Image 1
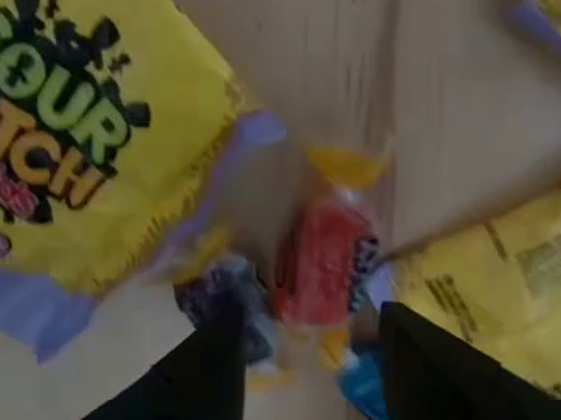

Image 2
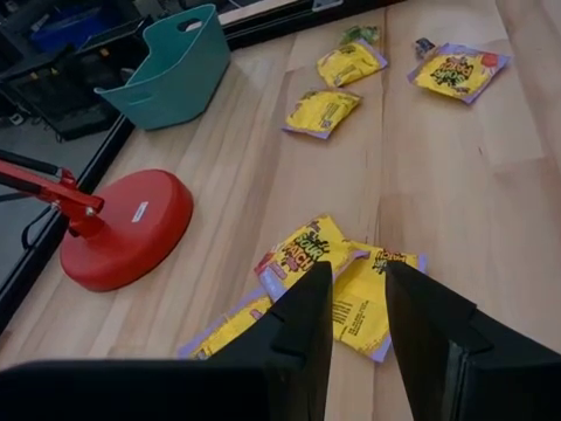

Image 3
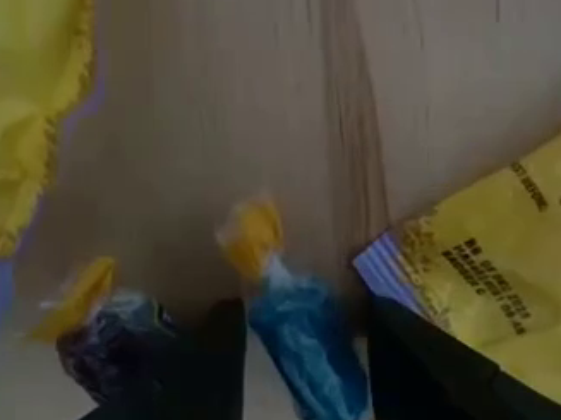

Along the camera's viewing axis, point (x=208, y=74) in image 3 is 0.092 metres out.
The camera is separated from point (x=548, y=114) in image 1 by 0.119 metres.
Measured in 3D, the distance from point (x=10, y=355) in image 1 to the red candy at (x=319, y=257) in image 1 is 0.080 metres.
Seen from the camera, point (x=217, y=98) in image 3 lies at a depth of 0.093 metres.
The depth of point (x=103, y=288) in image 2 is 0.386 metres.
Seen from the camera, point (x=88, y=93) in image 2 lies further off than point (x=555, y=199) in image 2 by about 2.398 metres.
